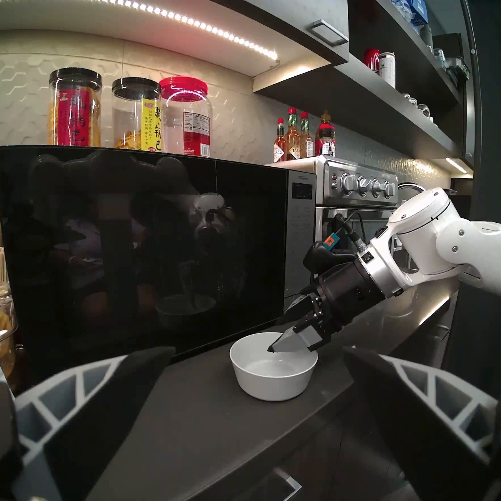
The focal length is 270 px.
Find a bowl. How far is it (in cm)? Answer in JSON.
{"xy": [270, 378], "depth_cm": 32.1}
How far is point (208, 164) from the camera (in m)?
0.39
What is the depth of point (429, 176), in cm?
213.9
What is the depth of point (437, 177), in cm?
228.0
